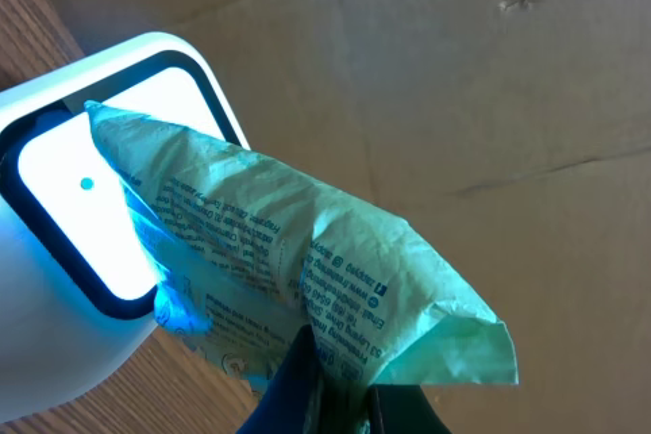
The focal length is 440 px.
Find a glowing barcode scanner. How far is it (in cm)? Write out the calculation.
Position in the image: (39, 277)
Edges: (8, 89), (119, 363)
Apparent size = sqrt((119 - 8)**2 + (363 - 89)**2) = 296 px
True size ~ 8.7 cm
Distance from the camera = focal length * true size / apparent size = 440 * 8.7 / 296 = 12.9 cm
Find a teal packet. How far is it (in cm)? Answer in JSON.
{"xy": [280, 256], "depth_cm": 9.0}
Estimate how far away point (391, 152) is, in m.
0.258
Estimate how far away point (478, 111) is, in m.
0.240
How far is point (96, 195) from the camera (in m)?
0.135
